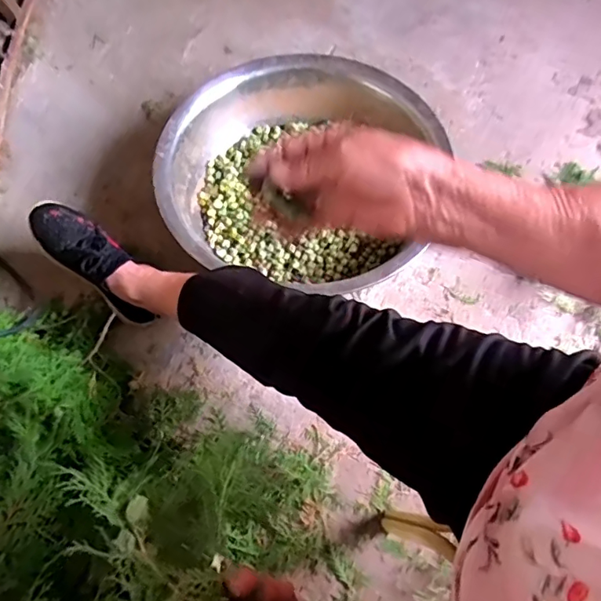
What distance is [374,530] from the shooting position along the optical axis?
0.70 m

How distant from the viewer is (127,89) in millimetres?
1011

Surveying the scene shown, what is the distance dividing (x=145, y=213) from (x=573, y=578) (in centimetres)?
84.3

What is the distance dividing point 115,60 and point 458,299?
0.83 meters

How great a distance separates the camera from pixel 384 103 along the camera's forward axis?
2.768 ft

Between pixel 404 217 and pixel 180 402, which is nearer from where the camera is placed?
pixel 404 217

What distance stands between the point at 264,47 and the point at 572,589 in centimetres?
107.2

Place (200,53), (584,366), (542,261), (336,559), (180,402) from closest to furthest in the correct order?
1. (542,261)
2. (584,366)
3. (336,559)
4. (180,402)
5. (200,53)

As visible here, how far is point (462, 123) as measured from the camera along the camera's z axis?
992 millimetres

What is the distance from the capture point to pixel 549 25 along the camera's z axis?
1.06 metres

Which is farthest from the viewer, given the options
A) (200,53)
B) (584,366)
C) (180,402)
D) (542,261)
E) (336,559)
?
(200,53)

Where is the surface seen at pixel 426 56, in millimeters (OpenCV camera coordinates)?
(254, -491, 1019)

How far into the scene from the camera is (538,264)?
338 mm

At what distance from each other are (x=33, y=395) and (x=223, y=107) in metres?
0.53

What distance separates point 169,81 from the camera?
3.336ft

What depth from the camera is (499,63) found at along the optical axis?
1033 millimetres

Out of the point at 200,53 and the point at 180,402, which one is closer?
the point at 180,402

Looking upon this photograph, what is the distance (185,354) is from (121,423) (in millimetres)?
145

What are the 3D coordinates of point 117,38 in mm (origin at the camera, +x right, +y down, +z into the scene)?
(-384, -548, 1058)

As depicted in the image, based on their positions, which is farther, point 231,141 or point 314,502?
point 231,141

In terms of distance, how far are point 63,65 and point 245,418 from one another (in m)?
0.81

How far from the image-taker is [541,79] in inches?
40.33

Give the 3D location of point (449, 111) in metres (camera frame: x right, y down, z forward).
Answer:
(0.299, -0.379, 1.010)
